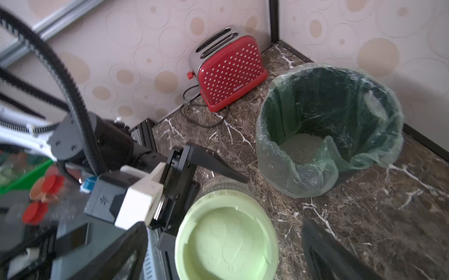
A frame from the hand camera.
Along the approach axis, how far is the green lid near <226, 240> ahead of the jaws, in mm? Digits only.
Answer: 12
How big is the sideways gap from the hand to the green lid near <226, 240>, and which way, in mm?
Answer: right 2
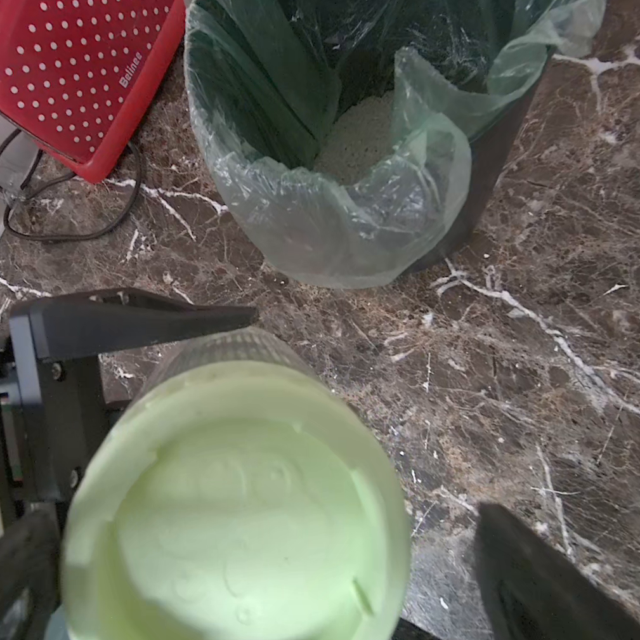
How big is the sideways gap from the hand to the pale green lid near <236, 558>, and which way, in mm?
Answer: left 7
